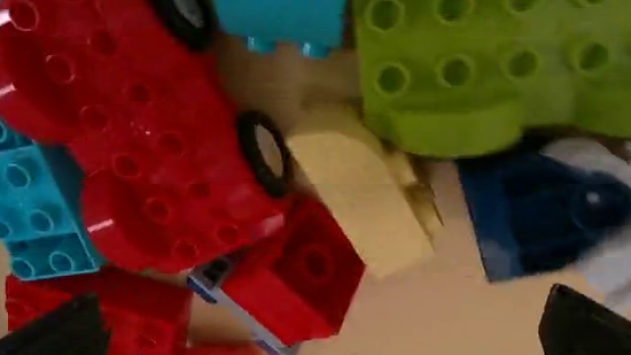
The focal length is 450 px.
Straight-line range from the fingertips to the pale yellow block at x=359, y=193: 35 mm.
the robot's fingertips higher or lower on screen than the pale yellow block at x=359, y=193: Lower.
